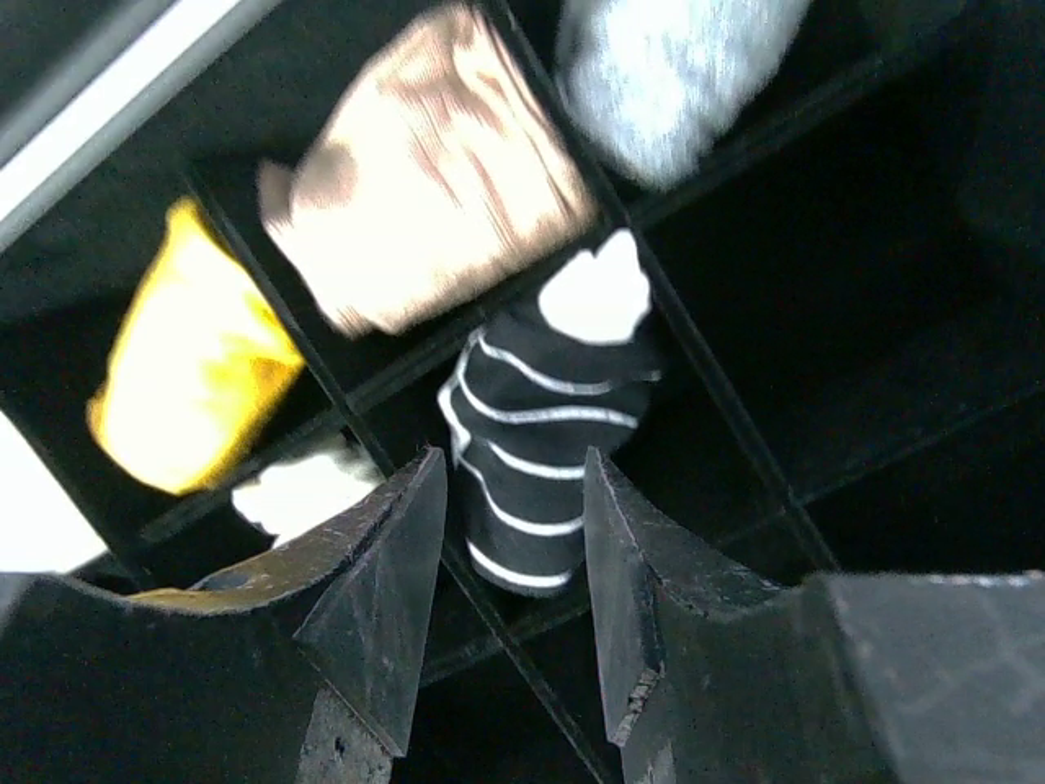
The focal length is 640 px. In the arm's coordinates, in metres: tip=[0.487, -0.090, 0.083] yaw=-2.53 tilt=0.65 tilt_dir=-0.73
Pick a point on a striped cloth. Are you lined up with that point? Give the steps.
Striped cloth: at (552, 379)
Where the gripper would land if lowered vertically: (526, 445)
Offset right in the picture ≈ 0.006 m
Offset up in the picture ≈ 0.017 m
Picture right, in the arm's axes = (cos(yaw), sin(yaw)) = (cos(-2.53), sin(-2.53)) = (-0.819, -0.574)
Picture up, in the arm's axes = (-sin(yaw), cos(yaw)) = (0.574, -0.819)
Move = offset right · picture right + offset up · picture up = 0.006 · (-0.819, -0.574) + 0.017 · (0.574, -0.819) = (0.005, -0.017) m
Target = tip + move = (0.487, -0.090) + (0.005, -0.017) = (0.492, -0.107) m
Length of the move = √(0.005² + (-0.017)²) = 0.018 m
Lined up (within 0.02 m)? 0.018 < 0.02, so yes
